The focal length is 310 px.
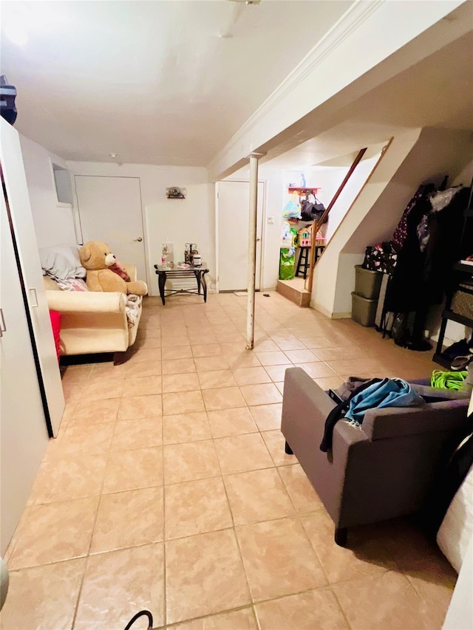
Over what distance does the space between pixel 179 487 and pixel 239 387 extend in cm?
104

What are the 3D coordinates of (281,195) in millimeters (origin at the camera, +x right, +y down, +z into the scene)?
(753, -2016, 5242)

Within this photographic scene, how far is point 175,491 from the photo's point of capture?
1.59 m

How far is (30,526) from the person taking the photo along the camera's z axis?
1401 mm

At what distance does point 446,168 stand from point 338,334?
200 cm

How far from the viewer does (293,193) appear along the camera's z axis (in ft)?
18.4

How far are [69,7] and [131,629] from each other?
2.37 metres

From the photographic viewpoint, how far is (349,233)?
374 centimetres

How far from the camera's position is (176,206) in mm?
5164

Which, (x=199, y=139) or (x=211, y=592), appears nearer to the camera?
(x=211, y=592)

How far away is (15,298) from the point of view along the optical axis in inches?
61.8

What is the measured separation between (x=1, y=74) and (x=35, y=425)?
1.98 metres

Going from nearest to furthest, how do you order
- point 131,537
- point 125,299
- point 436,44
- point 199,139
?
point 436,44, point 131,537, point 125,299, point 199,139

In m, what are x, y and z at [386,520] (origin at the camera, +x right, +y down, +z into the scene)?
(0.68, 0.93, 1.41)

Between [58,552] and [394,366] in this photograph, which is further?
[394,366]

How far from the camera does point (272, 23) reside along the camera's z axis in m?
1.37

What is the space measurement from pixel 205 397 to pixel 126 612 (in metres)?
1.38

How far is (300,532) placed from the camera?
1.39 m

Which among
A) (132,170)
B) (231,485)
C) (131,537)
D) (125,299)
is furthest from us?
(132,170)

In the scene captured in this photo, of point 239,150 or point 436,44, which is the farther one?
point 239,150

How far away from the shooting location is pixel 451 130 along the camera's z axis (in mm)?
2713

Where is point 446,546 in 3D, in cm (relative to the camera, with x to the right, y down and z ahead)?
(82, 91, 122)

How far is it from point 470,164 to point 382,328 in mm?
1844
